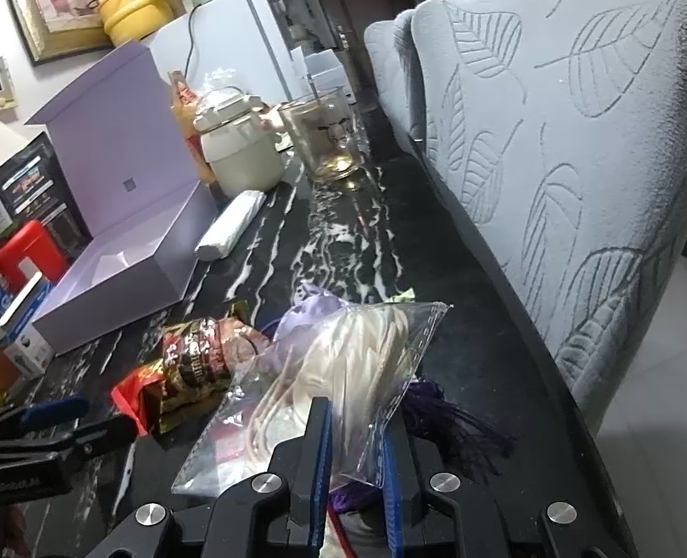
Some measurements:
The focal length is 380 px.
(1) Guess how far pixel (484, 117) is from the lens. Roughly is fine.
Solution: 35cm
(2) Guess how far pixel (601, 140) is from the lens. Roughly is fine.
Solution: 18cm
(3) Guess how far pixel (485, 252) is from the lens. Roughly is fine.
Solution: 27cm
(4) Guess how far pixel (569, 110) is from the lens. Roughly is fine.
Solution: 22cm
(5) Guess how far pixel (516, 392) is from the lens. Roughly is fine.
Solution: 17cm
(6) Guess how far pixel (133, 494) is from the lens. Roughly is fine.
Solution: 19cm
